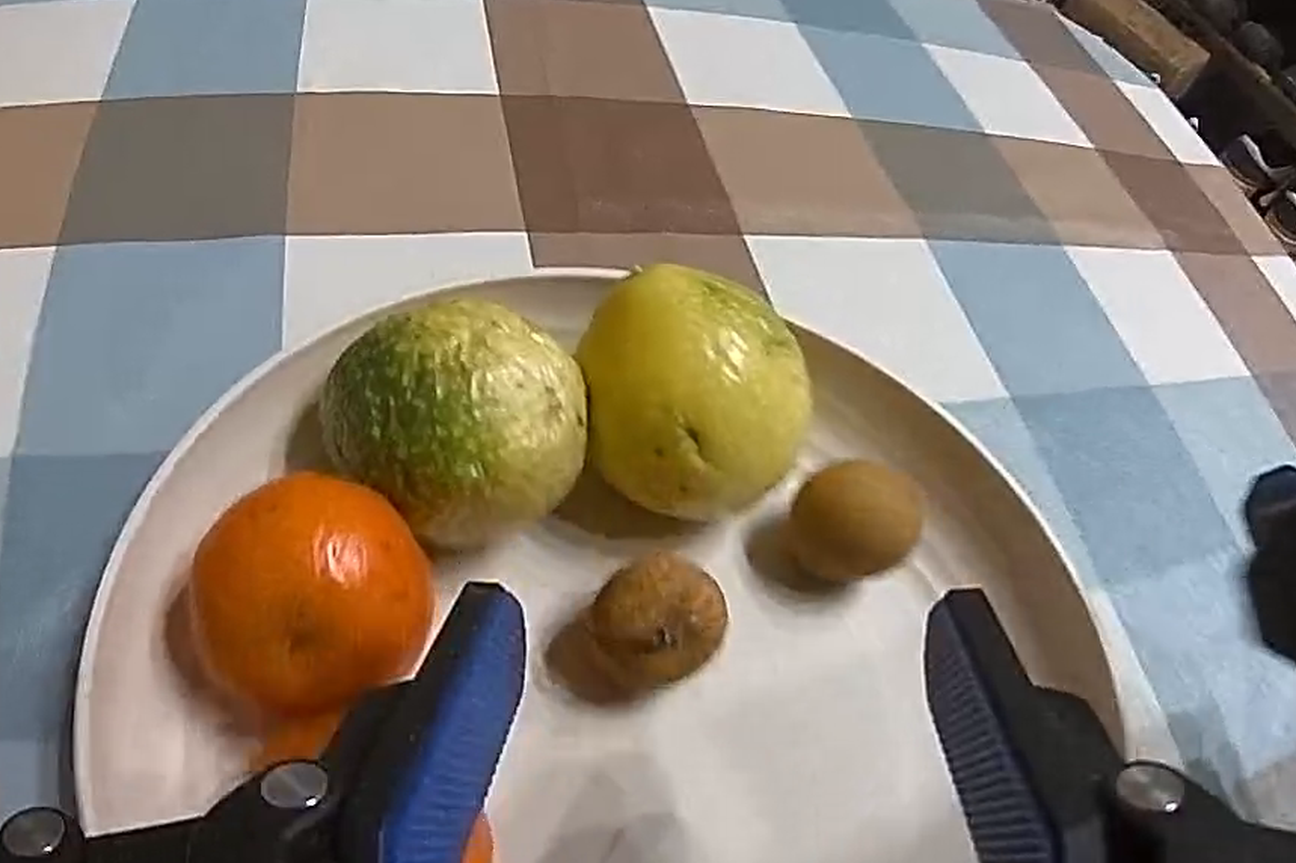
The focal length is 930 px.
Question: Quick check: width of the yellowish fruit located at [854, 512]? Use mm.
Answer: approximately 31 mm

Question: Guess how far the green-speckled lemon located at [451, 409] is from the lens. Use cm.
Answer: approximately 16.7 cm

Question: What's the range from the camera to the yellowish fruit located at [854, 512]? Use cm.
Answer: approximately 20.6 cm

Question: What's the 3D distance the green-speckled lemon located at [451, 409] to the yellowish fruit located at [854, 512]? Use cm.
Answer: approximately 9.2 cm

